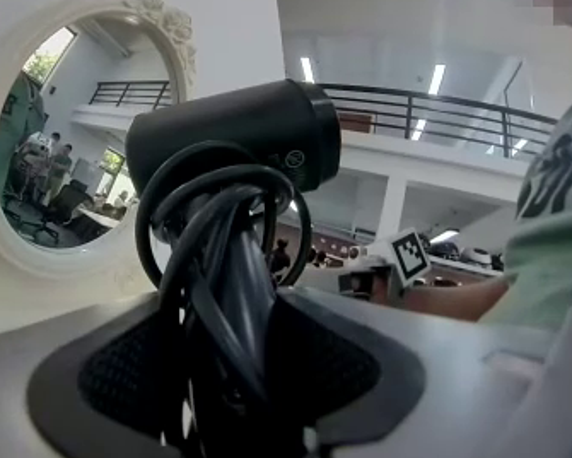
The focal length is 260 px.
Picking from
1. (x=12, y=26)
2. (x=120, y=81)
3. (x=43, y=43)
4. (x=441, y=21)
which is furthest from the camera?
(x=441, y=21)

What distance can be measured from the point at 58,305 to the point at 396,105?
4064 mm

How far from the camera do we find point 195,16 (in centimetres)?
53.4

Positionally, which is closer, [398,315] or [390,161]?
[398,315]

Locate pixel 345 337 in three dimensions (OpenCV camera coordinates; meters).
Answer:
(0.019, 0.033, 0.081)

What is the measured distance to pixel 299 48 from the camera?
4.928 meters

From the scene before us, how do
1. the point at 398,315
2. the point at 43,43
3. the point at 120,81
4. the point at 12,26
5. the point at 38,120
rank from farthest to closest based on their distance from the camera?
1. the point at 120,81
2. the point at 38,120
3. the point at 43,43
4. the point at 12,26
5. the point at 398,315

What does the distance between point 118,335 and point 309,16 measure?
598.6 cm

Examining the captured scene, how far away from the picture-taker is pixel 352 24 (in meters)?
4.207

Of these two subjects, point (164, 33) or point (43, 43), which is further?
point (164, 33)

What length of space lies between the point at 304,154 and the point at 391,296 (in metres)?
0.256

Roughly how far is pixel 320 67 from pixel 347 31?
1.066 meters

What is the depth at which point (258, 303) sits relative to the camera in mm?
110

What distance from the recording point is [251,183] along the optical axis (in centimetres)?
11.0

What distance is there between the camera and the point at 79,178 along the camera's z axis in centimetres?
44.5

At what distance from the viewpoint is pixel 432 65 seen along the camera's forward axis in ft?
15.015

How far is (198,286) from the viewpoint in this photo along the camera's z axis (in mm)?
102

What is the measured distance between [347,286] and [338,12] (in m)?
5.719

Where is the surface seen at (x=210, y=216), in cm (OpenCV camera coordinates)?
(-3.0, -0.5, 10.2)

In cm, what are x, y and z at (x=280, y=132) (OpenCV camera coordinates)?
(-0.1, -4.5, 11.6)

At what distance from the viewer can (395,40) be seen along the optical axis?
430.8 centimetres

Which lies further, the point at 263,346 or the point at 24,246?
the point at 24,246

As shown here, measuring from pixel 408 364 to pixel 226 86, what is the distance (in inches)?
36.60
